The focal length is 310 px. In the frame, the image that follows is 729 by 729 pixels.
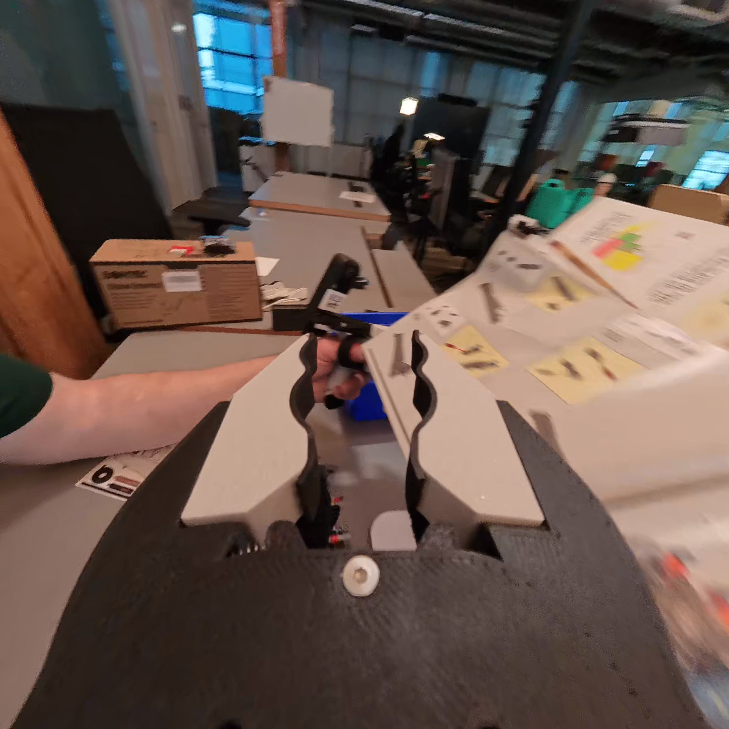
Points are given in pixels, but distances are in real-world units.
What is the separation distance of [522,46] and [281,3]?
3.920m

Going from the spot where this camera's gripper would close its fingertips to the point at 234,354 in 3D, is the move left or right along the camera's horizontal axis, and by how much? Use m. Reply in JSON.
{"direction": "left", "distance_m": 0.268}

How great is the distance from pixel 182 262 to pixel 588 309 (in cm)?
65.8

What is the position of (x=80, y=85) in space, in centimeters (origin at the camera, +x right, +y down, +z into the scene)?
(-238.7, -234.2, 256.9)

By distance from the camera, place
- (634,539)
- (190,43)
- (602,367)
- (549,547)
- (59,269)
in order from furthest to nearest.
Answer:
(190,43) > (59,269) > (602,367) > (634,539) > (549,547)

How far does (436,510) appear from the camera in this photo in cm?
7.1

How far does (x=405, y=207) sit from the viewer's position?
192.39 inches

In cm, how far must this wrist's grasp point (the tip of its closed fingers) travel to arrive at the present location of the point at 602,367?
16.5

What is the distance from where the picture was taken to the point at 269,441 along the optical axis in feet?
0.256

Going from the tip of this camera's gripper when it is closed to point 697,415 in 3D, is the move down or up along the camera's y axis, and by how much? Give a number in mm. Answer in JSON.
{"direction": "down", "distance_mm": 42}

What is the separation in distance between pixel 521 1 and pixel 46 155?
614.8 cm

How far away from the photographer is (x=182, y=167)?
4113 mm

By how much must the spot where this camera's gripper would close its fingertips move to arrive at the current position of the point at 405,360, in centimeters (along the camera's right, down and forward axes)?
(4.2, 1.1, 16.0)

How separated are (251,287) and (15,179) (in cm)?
39.8

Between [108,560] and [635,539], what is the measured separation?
204 mm

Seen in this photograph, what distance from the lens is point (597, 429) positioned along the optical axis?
6.94 inches

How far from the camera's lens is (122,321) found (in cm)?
62.0

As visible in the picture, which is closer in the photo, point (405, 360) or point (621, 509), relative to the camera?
point (621, 509)

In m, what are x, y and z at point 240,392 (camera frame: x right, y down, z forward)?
(-0.039, 0.009, 0.095)

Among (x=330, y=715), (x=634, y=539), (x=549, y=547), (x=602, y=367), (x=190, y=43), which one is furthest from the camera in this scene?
(x=190, y=43)

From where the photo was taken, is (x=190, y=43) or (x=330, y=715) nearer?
(x=330, y=715)

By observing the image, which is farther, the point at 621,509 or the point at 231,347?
the point at 231,347

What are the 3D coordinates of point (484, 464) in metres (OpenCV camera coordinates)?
(0.029, 0.024, 0.073)

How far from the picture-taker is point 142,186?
110.8 centimetres

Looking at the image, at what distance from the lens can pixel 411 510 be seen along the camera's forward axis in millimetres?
399

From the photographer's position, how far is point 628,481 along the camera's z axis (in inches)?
6.41
